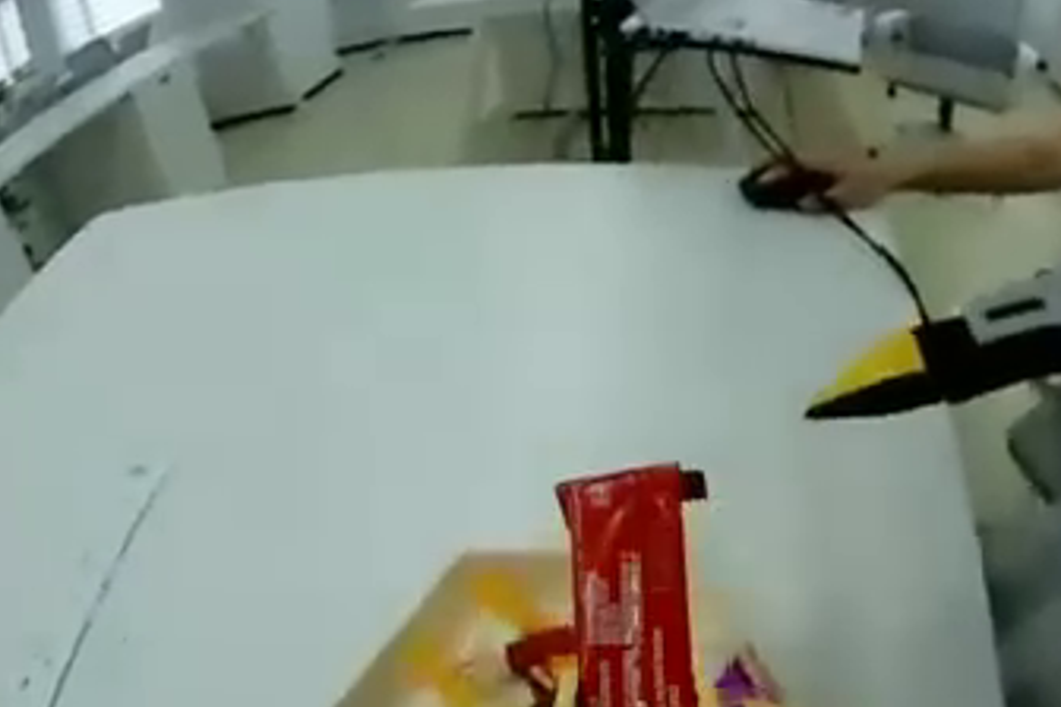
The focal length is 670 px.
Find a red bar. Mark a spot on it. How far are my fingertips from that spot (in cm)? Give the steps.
Where the fingertips would meet: pixel (613, 685), depth ≈ 12.4 cm
Red bar: pixel (629, 642), depth ≈ 14.0 cm
Ahead = object depth − fingertip depth = 14.0 − 12.4 = 1.6 cm
Right of the fingertips ≈ 0.3 cm
Down from the fingertips ≈ -0.4 cm
Straight-line distance = √(ahead² + right² + down²) = √(1.6² + 0.3² + (-0.4)²) = 1.7 cm
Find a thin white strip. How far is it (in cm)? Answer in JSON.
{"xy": [83, 613], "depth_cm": 34.3}
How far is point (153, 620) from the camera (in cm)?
34.3
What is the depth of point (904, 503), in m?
0.383
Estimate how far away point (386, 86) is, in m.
3.431
